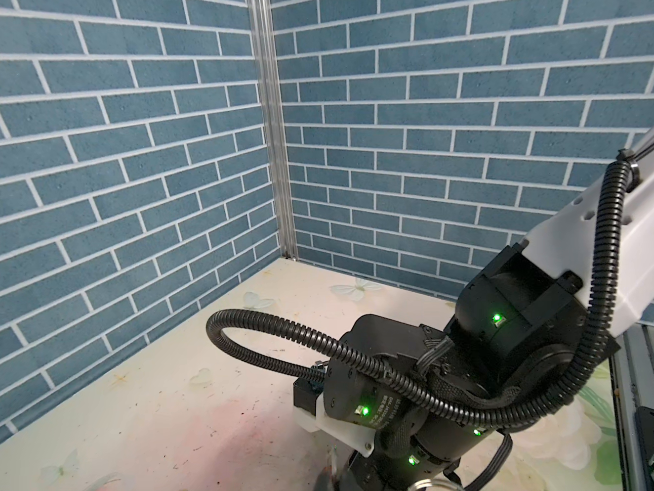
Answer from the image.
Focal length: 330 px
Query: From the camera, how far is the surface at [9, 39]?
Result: 17.4 inches
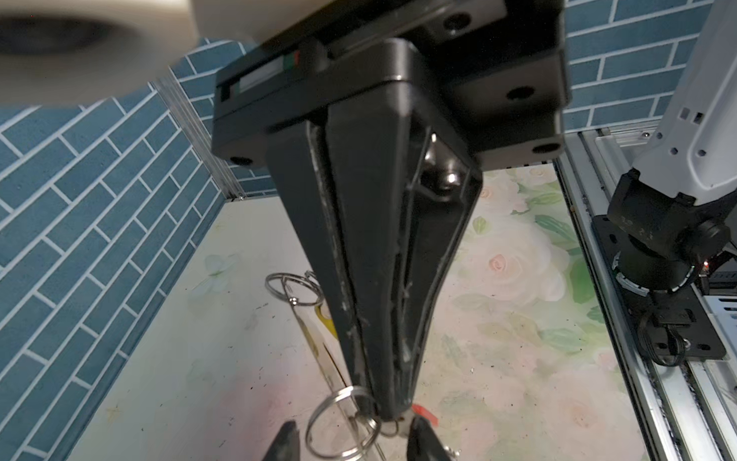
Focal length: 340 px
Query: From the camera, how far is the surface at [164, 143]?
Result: 27.2 inches
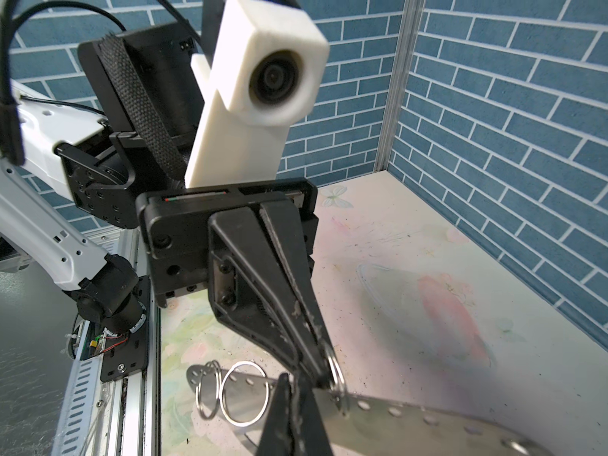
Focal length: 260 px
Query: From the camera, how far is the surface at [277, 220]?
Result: 4.6 inches
